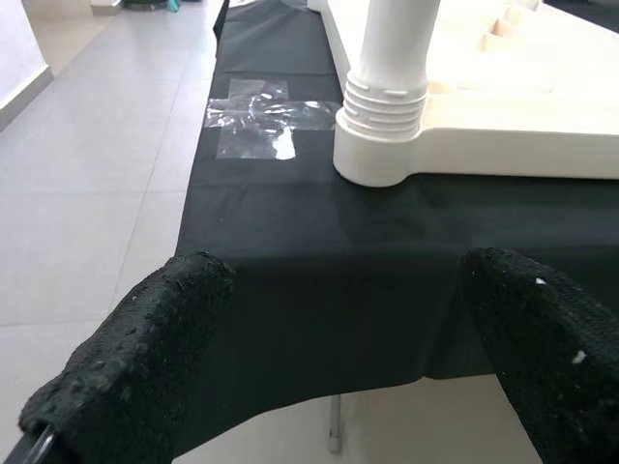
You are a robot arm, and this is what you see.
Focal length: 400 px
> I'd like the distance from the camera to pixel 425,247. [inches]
~9.1 in.
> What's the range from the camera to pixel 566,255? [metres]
~0.236 m.
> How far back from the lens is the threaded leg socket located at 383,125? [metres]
~0.245 m.
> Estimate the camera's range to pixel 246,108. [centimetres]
~35.4 cm.
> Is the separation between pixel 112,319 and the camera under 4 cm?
No.
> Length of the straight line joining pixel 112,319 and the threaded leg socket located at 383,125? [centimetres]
~21.1 cm.
